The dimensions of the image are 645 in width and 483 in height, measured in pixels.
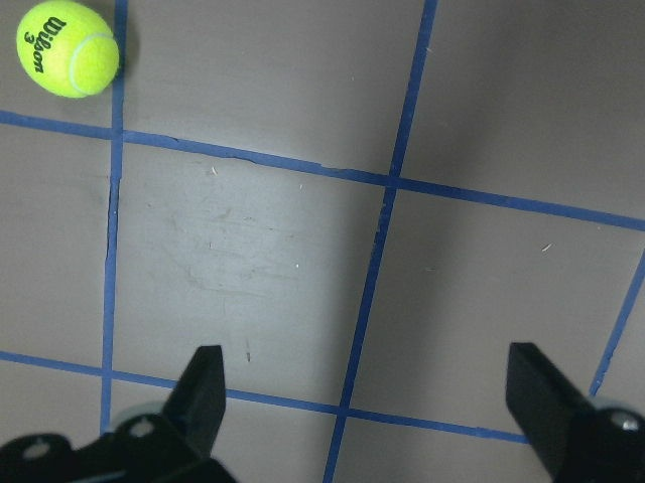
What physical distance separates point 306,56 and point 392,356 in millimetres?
284

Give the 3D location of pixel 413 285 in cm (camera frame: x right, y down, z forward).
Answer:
(7.7, 4.2, 43.6)

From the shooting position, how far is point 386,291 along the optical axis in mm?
438

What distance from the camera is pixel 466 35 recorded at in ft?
1.222

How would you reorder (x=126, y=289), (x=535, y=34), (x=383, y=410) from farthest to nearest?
(x=383, y=410) → (x=126, y=289) → (x=535, y=34)

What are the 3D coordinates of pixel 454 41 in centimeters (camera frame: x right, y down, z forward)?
(9.8, -15.8, 37.4)

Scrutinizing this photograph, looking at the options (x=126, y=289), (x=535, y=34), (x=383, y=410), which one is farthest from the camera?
(x=383, y=410)

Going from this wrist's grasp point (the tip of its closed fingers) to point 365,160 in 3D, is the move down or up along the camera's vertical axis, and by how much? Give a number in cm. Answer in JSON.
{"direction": "up", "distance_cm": 10.6}

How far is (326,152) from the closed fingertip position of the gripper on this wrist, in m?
0.268

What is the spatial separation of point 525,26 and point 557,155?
4.25 inches

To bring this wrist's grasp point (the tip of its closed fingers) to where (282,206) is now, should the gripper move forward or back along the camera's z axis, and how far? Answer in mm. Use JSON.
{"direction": "forward", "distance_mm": 257}

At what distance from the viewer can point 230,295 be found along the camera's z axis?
0.442 meters

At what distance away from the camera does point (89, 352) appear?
46.3 cm

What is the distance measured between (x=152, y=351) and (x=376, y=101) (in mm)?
317

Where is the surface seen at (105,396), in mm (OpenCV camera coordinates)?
(-229, 160, 477)

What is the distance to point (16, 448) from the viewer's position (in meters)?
0.091

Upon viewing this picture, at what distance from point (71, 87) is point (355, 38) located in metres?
0.216

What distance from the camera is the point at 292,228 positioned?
0.422 metres

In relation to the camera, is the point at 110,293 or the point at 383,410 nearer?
the point at 110,293

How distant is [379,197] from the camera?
41.2 centimetres

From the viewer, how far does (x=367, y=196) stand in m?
0.412

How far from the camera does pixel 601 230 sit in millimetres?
418

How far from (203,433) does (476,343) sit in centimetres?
37.7

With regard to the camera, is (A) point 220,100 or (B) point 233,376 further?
(B) point 233,376

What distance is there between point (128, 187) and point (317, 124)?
17.5cm

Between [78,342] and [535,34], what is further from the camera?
[78,342]

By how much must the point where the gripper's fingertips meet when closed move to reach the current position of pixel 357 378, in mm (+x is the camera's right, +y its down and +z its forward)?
(15, 99, 307)
